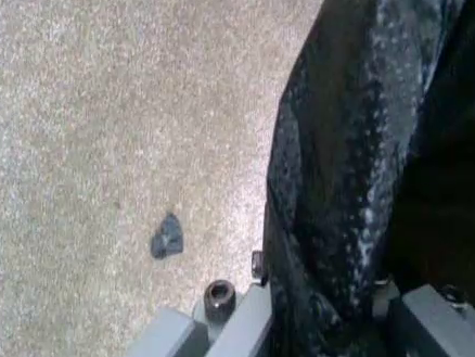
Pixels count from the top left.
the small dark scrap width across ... 3.8 cm
